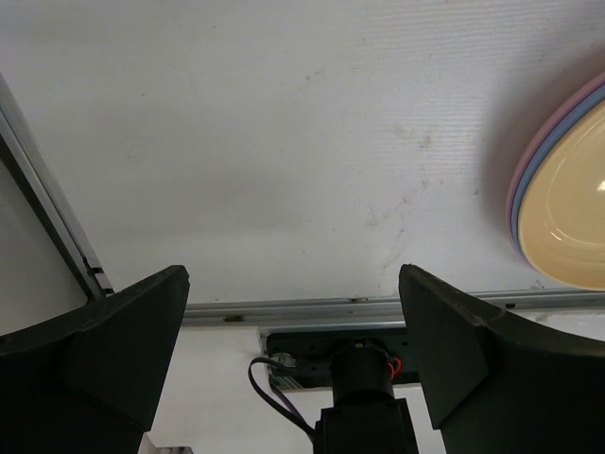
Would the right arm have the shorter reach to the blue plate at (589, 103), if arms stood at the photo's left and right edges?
Yes

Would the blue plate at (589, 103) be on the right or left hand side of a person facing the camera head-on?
Left

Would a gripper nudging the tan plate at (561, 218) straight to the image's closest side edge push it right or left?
Right

